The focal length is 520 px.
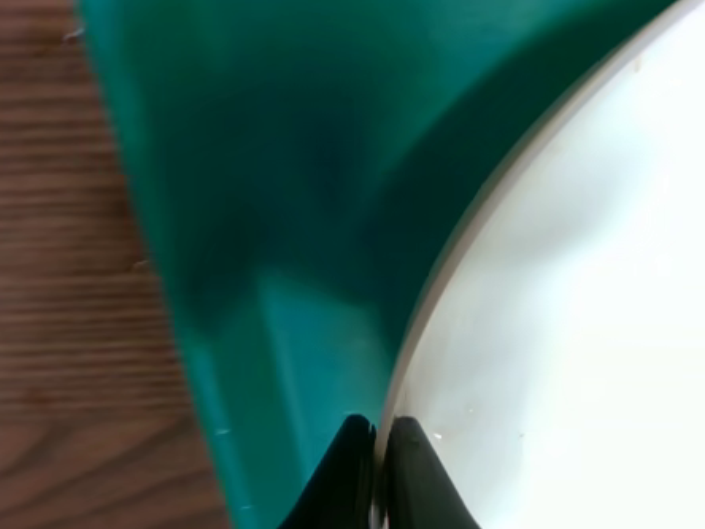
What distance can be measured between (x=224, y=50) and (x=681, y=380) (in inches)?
4.88

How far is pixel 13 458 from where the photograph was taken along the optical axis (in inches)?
5.52

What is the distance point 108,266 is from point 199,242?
2.3 centimetres

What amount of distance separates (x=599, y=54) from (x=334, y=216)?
0.208 feet

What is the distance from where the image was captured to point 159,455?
0.14 meters

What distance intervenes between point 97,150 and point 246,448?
0.08 metres

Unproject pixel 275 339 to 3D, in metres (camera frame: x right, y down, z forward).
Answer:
(-0.018, 0.017, 0.122)

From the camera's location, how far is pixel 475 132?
10.5cm

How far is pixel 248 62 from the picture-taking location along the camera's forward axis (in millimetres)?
98

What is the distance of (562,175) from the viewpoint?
0.10 m

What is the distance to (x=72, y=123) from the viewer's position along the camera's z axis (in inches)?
4.16

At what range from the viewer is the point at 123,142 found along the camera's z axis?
107mm

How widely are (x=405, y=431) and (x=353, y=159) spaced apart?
5.4 centimetres

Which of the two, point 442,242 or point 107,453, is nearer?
point 442,242

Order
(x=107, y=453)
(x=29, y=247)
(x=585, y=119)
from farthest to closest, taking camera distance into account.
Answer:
(x=107, y=453) > (x=29, y=247) > (x=585, y=119)

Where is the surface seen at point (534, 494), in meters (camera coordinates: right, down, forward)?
(0.044, 0.056, 0.123)

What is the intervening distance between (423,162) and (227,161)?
4.0 centimetres

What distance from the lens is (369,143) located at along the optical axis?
105 millimetres

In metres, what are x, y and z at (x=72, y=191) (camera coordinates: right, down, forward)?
(-0.059, -0.015, 0.111)

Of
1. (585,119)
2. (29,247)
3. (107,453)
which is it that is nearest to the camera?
(585,119)

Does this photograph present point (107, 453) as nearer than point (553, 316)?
No

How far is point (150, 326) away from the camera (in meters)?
0.12
